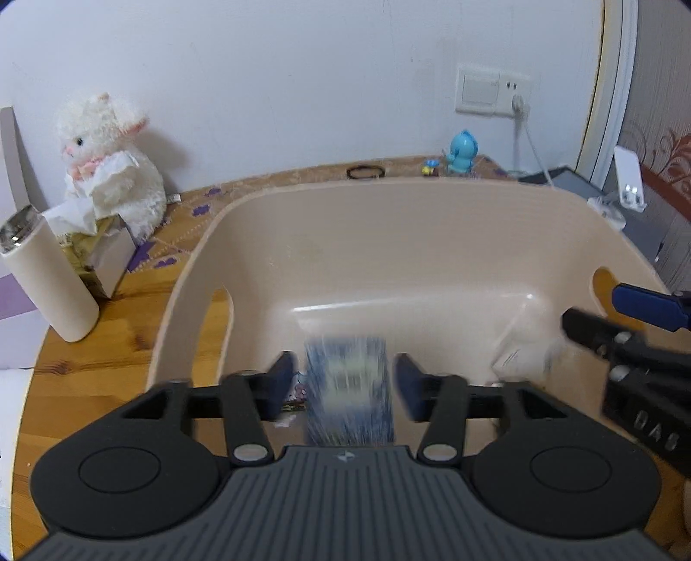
Input: closest to cam between the wooden table near x=87, y=345 and the blurred blue-and-white packet near x=349, y=388?
Output: Should be the blurred blue-and-white packet.
Input: Could you estimate how far the storage bin near x=389, y=241 is from the camera?
Output: I'd say 0.256 meters.
Input: I need to know: is point x=232, y=286 nearer the camera than point x=181, y=278 is? (yes/no)
Output: no
Input: The blurred white packet near x=521, y=358 — depth?
Output: It's about 0.240 meters away.
